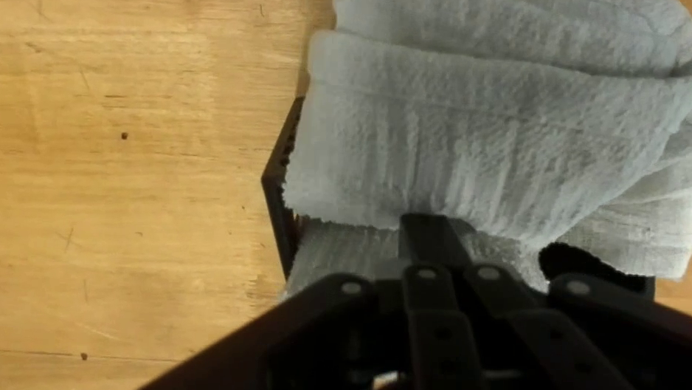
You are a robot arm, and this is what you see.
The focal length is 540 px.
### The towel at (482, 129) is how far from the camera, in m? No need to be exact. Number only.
0.16

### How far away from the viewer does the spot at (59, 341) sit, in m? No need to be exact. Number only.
0.38

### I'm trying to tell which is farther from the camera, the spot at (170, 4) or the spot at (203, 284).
spot at (203, 284)

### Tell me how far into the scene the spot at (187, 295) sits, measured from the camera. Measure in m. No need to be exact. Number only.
0.37

